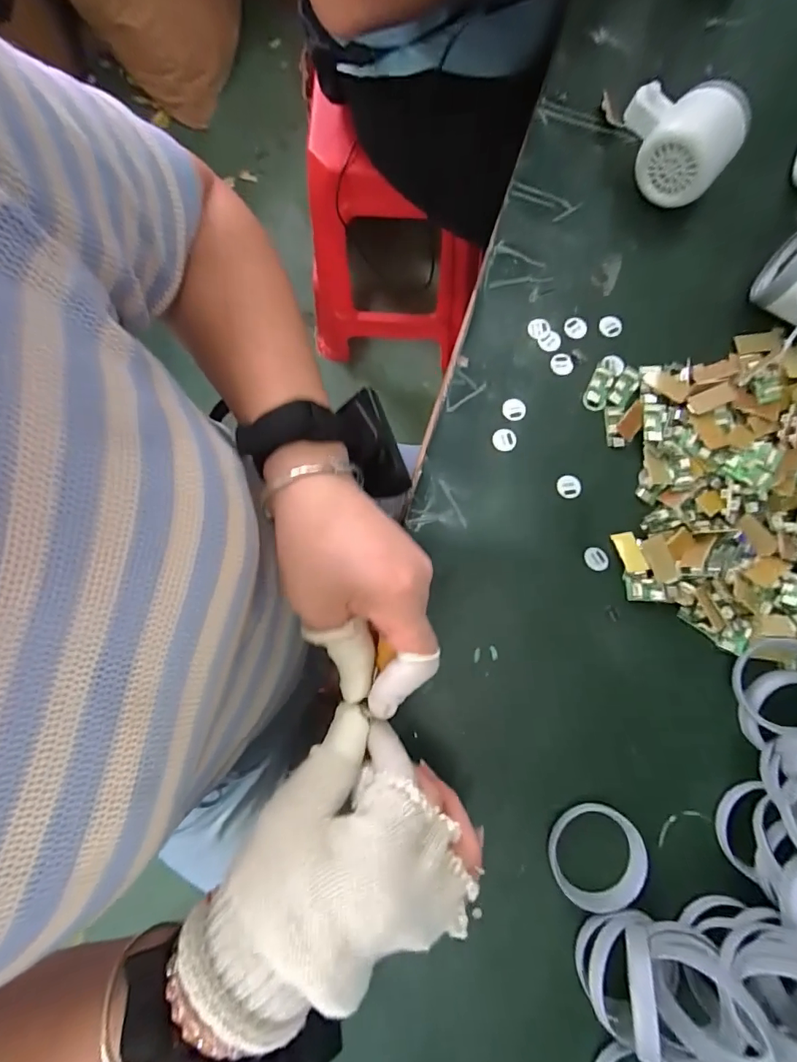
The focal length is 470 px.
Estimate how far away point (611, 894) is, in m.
0.29
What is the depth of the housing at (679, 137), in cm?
36.8
